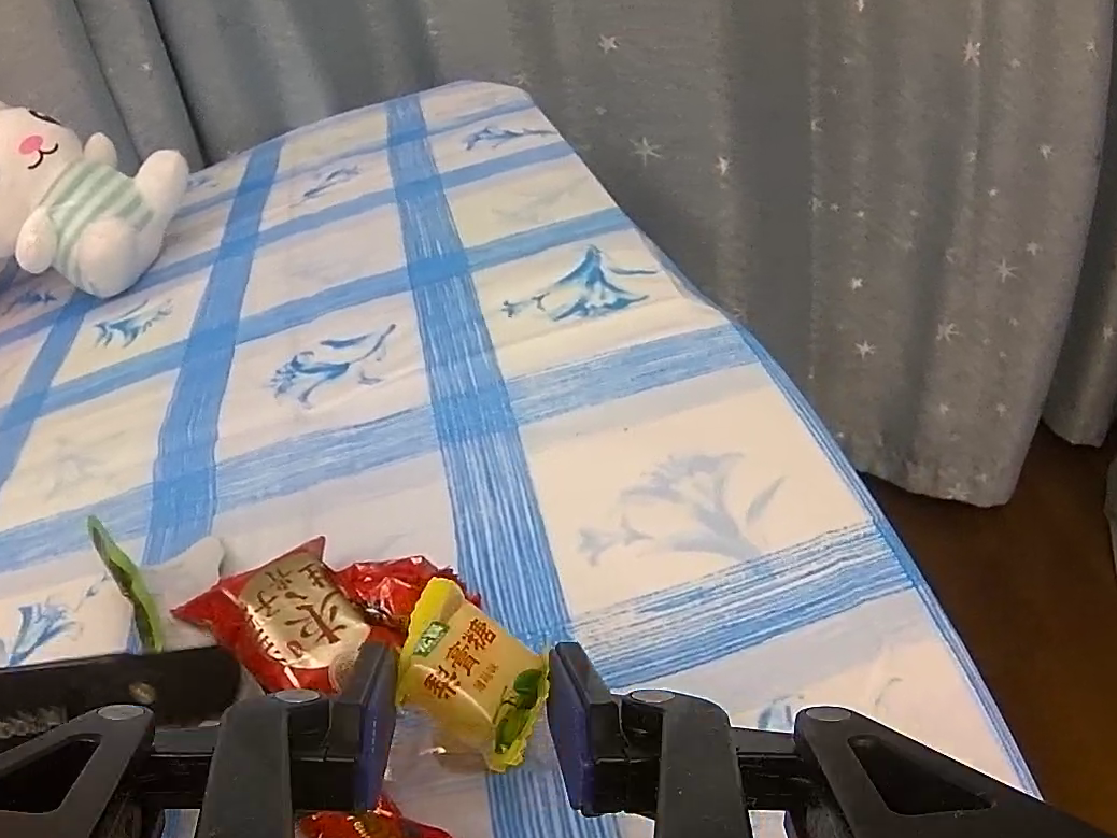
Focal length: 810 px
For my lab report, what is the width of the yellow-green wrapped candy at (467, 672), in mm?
About 31 mm
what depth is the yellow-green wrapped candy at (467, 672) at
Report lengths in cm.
About 14.1 cm
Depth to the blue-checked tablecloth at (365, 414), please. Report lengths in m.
About 0.309 m
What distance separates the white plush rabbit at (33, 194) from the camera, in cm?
About 41.5 cm
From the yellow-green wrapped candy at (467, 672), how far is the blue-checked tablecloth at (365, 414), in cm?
About 18.2 cm
